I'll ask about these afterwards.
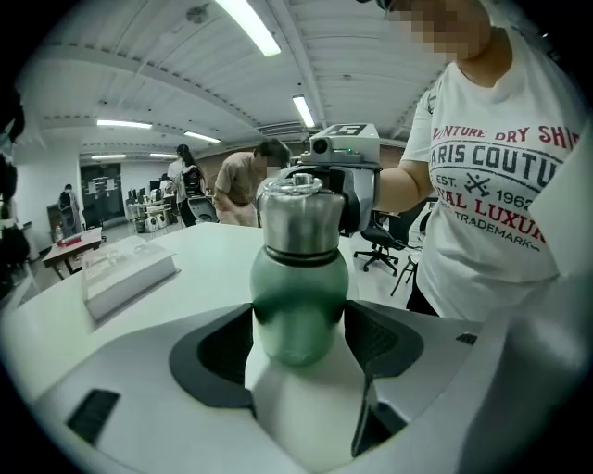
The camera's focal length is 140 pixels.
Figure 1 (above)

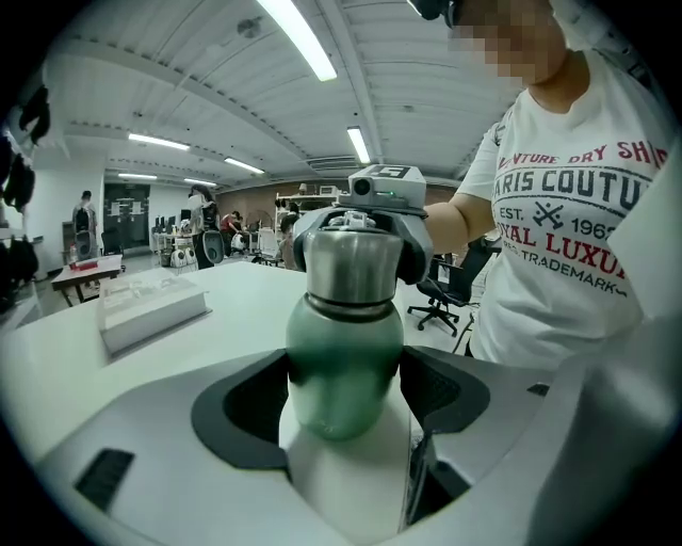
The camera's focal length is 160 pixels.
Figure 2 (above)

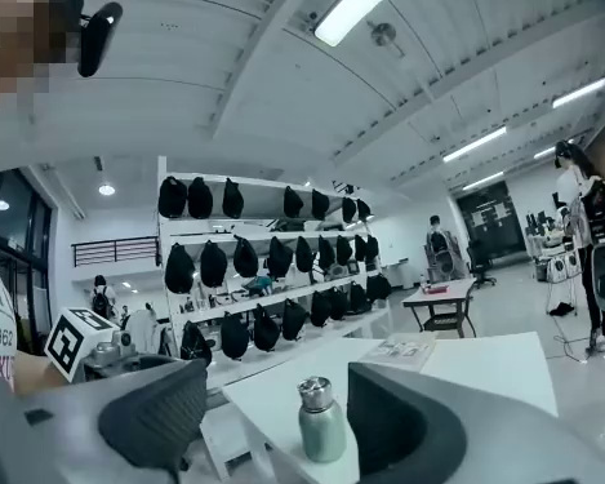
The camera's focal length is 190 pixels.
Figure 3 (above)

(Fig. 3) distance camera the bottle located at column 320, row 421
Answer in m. 0.2 m.
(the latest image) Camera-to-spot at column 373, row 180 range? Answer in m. 3.9 m.
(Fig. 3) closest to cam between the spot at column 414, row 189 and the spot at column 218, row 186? The spot at column 218, row 186.
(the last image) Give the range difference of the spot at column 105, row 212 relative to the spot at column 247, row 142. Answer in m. 2.2 m.
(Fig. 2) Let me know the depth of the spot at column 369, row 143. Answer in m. 2.8 m.
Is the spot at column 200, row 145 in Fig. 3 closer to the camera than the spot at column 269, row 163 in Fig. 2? Yes.
